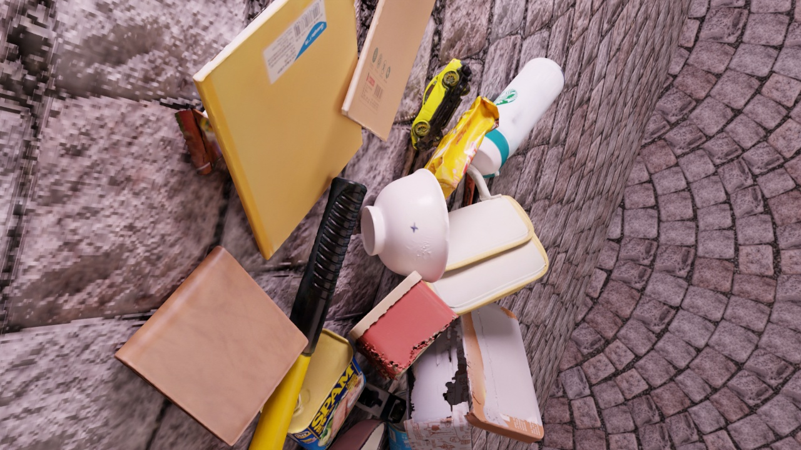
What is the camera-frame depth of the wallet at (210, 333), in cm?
42.0
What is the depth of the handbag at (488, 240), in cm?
68.7
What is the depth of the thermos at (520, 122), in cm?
78.3
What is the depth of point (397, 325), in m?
0.549
